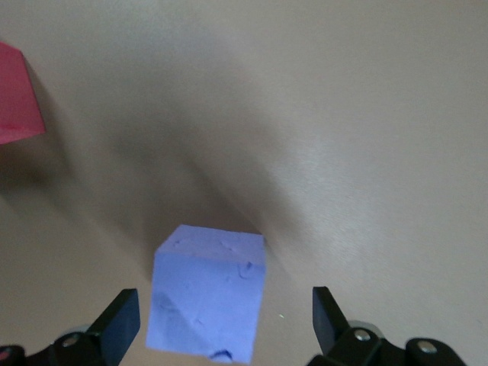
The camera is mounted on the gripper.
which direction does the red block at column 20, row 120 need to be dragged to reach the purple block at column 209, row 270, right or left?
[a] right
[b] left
a
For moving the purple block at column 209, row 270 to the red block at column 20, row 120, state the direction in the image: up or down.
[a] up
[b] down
a
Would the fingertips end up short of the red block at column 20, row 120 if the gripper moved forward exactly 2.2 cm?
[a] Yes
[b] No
a
